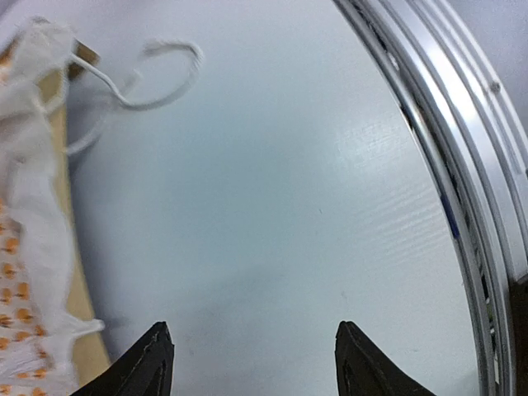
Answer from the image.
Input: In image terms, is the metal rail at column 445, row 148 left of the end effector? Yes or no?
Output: No.
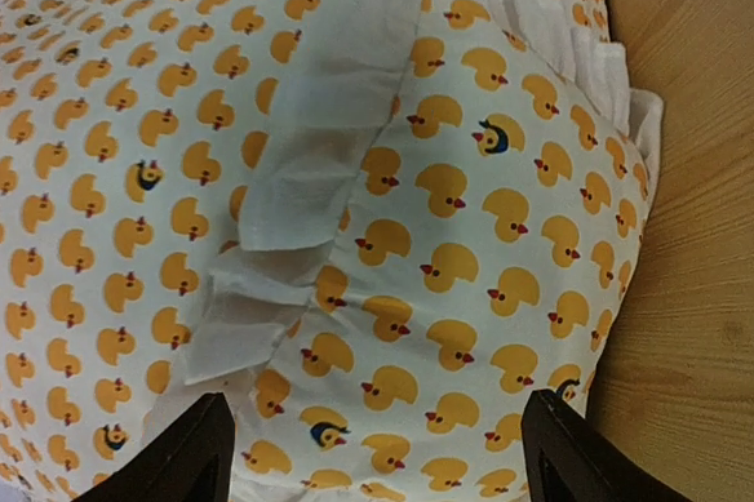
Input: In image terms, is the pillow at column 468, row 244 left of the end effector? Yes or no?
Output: No.
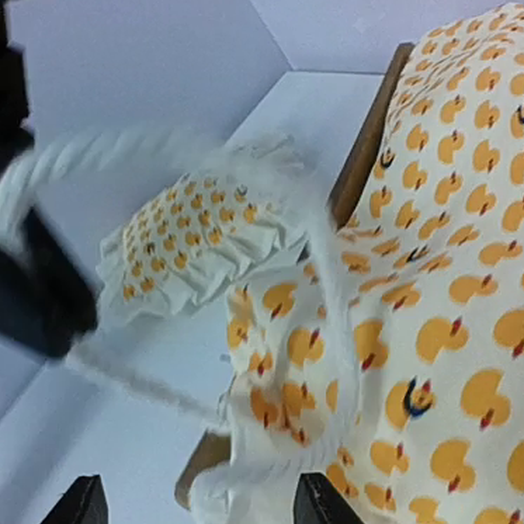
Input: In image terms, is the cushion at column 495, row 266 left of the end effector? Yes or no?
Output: No.
